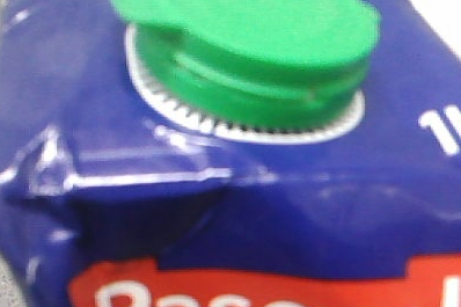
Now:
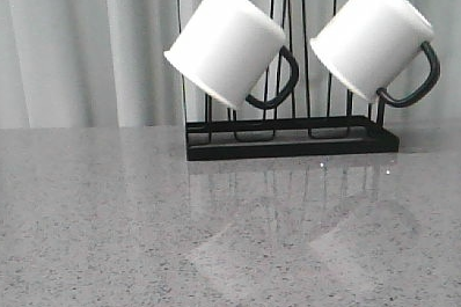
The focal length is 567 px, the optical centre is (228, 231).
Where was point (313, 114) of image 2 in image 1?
hidden
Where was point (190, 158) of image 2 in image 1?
hidden
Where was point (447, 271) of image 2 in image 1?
out of view
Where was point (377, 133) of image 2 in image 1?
hidden
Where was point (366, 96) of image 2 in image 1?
hidden
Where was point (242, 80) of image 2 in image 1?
hidden
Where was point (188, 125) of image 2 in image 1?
hidden
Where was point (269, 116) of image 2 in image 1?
hidden
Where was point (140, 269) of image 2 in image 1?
out of view
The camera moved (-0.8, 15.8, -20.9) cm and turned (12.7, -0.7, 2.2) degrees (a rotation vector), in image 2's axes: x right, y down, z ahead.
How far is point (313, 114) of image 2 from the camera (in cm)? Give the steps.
Match in image 1: hidden, so can't triangulate
Depth ≈ 73.9 cm
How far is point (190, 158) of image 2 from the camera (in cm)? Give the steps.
Match in image 1: hidden, so can't triangulate
Depth ≈ 59.1 cm
